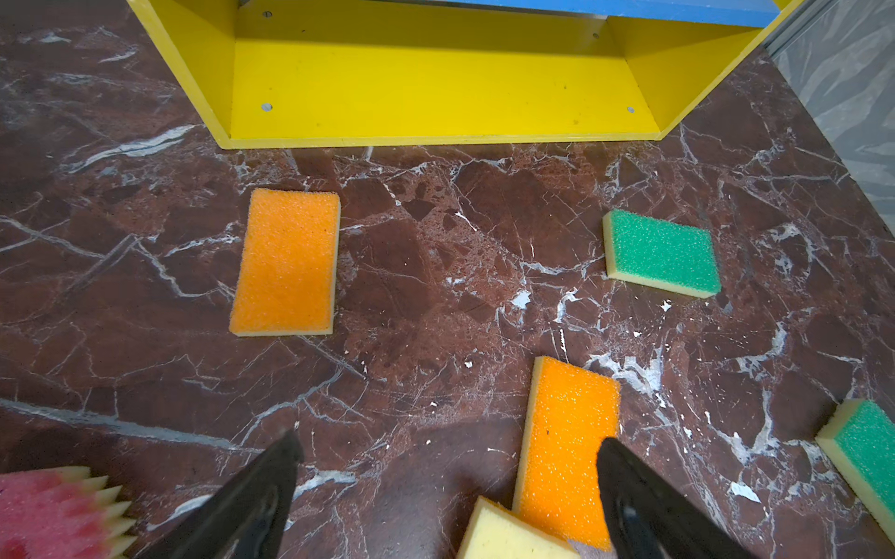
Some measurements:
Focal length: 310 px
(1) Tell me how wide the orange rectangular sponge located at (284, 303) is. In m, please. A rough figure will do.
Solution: Edge to edge, the orange rectangular sponge located at (284, 303) spans 0.07 metres.
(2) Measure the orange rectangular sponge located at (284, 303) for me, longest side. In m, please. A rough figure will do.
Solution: The length of the orange rectangular sponge located at (284, 303) is about 0.12 metres.
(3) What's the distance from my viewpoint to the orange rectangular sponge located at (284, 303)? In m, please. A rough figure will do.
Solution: The depth of the orange rectangular sponge located at (284, 303) is 0.24 metres.
